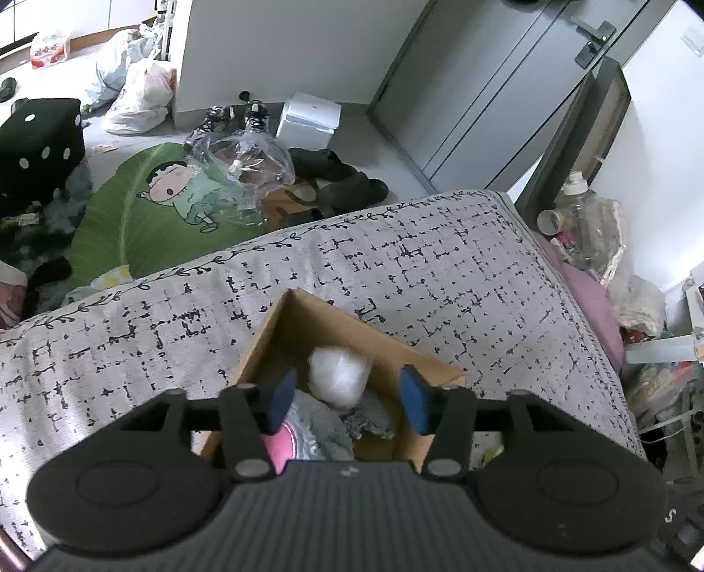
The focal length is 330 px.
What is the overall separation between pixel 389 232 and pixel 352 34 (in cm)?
111.7

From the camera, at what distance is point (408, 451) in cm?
25.6

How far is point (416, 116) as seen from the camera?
127.1 cm

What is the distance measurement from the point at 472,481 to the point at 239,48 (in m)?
1.252

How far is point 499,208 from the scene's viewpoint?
55.4 centimetres

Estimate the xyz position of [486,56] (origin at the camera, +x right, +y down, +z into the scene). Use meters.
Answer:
(0.513, -0.884, 0.902)

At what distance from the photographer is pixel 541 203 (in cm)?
66.1

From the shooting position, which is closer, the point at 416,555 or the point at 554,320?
the point at 416,555

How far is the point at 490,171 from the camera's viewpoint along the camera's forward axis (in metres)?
1.101

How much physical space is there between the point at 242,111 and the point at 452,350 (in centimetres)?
108.3

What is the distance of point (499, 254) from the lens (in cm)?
48.2

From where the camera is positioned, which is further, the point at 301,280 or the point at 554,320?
the point at 554,320

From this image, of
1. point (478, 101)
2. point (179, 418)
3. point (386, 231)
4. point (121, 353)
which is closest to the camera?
point (179, 418)

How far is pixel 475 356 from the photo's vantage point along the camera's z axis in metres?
0.382

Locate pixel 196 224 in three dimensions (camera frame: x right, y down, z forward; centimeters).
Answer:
(-42.7, -19.6, 83.9)

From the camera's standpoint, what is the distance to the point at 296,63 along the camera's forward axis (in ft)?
3.369

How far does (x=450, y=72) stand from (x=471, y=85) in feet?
0.373

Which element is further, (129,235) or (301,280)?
(129,235)

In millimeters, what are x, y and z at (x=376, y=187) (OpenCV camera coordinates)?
(95, -366, 1082)

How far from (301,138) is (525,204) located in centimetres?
80.5

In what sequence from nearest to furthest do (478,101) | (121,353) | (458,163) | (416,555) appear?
1. (416,555)
2. (121,353)
3. (478,101)
4. (458,163)

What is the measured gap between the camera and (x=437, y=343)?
36.7 centimetres

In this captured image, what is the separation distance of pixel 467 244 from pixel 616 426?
0.446m
